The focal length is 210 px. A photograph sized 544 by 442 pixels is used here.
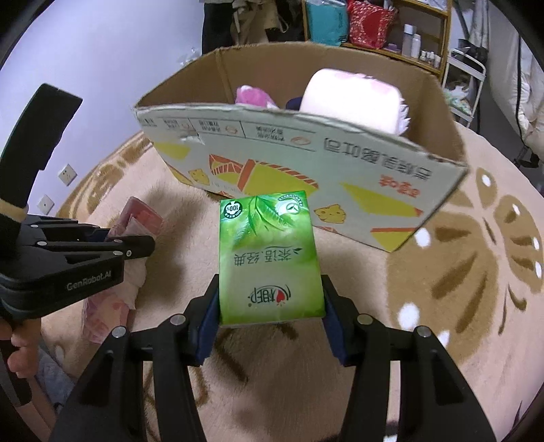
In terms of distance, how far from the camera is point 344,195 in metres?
0.121

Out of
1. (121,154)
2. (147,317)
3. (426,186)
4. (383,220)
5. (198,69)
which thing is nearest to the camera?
(426,186)

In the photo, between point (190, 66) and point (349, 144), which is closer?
point (349, 144)

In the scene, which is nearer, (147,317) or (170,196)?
(147,317)

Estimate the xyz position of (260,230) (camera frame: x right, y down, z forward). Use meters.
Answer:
(-0.006, 0.002, 0.108)

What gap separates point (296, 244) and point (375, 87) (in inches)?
3.68

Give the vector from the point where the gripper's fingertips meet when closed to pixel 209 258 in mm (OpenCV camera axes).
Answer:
(-56, -7, 49)

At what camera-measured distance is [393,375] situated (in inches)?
4.32

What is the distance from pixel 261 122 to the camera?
9.7 centimetres

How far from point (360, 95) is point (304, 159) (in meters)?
0.048

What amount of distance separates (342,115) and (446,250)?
0.169 m

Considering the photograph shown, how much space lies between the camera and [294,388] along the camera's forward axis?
117mm

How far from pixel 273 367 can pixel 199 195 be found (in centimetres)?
18.1

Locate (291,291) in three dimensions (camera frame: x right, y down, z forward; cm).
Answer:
(1.0, 3.1, 9.5)

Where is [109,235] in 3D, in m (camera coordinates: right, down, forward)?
(-0.132, 0.008, 0.133)

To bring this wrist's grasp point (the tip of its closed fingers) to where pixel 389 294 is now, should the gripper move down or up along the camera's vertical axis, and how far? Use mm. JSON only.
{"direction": "down", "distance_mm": 19}

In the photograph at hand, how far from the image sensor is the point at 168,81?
154 mm

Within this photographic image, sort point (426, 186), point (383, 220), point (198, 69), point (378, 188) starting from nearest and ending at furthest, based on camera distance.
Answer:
point (426, 186) < point (378, 188) < point (383, 220) < point (198, 69)

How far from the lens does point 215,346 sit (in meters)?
0.138

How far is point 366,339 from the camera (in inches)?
2.49

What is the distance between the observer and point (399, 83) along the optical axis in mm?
140

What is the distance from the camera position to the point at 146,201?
0.225 m

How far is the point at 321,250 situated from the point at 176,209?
0.154 m

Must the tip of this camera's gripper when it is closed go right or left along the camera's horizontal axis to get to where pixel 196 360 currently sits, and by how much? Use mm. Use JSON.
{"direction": "left", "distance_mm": 28}

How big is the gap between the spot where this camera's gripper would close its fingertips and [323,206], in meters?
0.063

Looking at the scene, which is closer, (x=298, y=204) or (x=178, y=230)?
(x=298, y=204)

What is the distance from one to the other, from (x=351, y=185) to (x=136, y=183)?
27.3cm
